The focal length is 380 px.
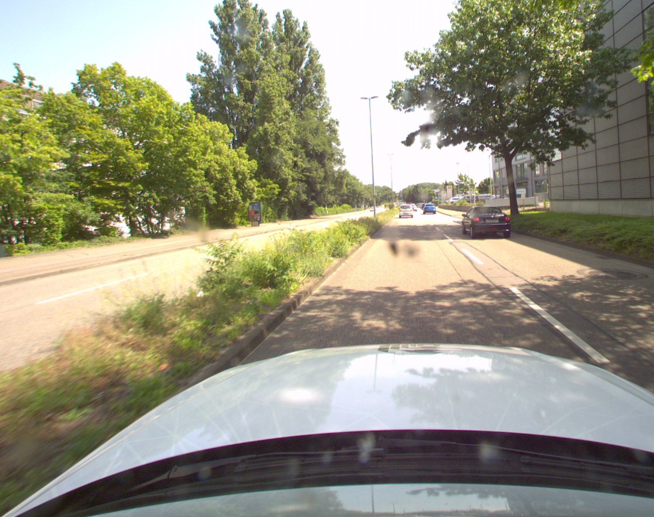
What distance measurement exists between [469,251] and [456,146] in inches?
461

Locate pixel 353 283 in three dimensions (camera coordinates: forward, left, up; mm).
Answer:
(7441, -565, -468)

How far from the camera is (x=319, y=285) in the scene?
737 centimetres

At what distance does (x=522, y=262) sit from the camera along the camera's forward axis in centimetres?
871

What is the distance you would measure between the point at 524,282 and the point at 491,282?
23.4 inches

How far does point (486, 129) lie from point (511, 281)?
48.7 feet

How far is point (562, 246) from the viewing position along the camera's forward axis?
36.7ft

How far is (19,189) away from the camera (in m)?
16.7

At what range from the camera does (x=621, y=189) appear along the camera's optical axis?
19385mm

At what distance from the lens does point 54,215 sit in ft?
65.8

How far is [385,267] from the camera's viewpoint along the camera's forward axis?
9179 millimetres

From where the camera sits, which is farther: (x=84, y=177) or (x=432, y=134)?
(x=84, y=177)

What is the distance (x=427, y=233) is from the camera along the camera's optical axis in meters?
19.1

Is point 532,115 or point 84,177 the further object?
point 84,177

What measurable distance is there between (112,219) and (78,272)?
10.8 meters

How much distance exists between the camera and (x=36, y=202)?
19.9 m

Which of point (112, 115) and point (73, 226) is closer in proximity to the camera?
point (73, 226)

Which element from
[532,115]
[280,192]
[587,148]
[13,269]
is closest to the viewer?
[13,269]

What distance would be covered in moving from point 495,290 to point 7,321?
7.95m

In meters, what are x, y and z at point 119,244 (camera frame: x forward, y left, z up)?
(23.33, 10.91, 0.97)

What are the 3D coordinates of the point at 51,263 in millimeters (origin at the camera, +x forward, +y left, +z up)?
(15882, 9500, -6)

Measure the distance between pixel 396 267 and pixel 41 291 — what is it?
8.17m

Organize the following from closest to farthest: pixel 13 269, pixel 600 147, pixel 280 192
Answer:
pixel 13 269
pixel 600 147
pixel 280 192
